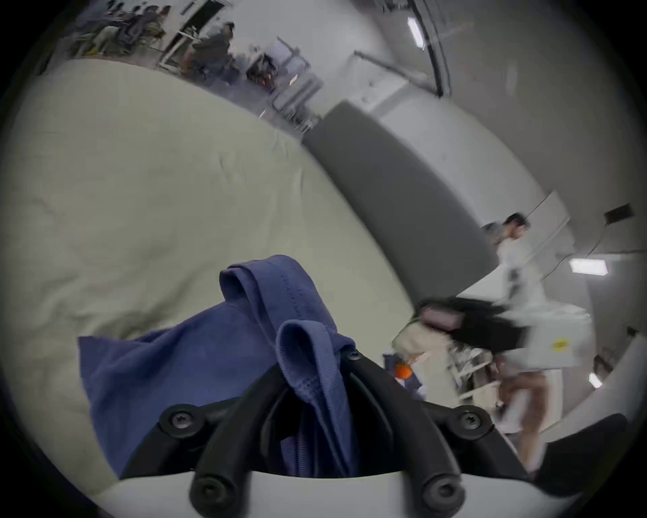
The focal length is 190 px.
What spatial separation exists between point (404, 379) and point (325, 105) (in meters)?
8.843

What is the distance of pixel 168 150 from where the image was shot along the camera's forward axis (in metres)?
0.302

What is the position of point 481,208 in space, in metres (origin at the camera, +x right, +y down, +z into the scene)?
(5.190, -1.693, 4.795)

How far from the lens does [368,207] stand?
99.9 centimetres

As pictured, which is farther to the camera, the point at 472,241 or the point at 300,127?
the point at 300,127

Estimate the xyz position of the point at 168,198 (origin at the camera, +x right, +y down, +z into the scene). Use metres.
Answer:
(-0.274, -0.108, 0.255)

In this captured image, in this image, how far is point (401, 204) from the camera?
0.891m

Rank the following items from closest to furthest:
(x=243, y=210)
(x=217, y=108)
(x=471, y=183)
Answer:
(x=243, y=210) → (x=217, y=108) → (x=471, y=183)

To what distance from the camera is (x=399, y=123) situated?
602.8 cm

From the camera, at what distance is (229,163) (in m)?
0.460

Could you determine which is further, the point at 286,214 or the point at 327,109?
the point at 327,109

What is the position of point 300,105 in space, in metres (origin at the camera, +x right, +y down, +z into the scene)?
(-0.791, -5.137, 5.033)

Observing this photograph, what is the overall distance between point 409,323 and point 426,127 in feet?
25.863

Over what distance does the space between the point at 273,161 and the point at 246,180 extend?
0.931 feet

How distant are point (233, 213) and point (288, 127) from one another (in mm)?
5591

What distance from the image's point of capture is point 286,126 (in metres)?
4.436

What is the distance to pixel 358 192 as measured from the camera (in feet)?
3.394

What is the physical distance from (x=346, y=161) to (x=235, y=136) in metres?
0.706

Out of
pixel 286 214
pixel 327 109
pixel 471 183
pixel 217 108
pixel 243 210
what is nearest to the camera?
pixel 243 210

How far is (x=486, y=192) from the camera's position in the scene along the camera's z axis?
15.238 feet

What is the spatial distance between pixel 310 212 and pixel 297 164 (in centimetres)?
42.5

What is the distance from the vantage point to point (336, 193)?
1.089m
